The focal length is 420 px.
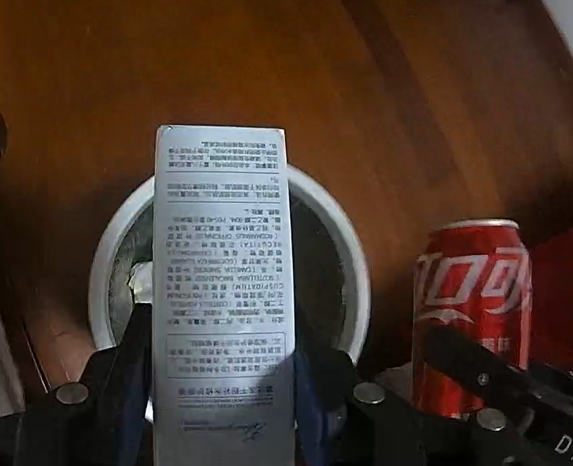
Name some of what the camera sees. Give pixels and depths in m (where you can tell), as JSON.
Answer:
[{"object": "wooden floor", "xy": [211, 30], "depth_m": 0.666}, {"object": "red mat", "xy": [571, 281]}, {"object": "white round bin", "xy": [354, 288], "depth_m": 0.385}]

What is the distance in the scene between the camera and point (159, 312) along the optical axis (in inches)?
3.96

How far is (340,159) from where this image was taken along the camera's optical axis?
28.93 inches

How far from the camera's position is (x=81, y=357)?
506 mm

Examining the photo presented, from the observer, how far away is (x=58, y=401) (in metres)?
0.07

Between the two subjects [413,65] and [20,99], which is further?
[413,65]

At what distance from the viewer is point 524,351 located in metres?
0.18

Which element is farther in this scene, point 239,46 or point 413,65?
point 413,65

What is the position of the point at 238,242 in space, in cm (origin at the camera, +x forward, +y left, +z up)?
(10.9, 1.3, -0.3)

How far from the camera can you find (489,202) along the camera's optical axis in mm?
909

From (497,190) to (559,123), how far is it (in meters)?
0.56

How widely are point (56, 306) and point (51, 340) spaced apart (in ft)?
0.16

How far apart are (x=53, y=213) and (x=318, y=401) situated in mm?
550

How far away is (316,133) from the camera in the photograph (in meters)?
0.72

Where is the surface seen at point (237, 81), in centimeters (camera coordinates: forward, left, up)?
(67.1, 7.8, 25.9)

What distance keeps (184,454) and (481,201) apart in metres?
0.94

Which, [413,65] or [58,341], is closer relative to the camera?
[58,341]

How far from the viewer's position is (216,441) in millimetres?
97
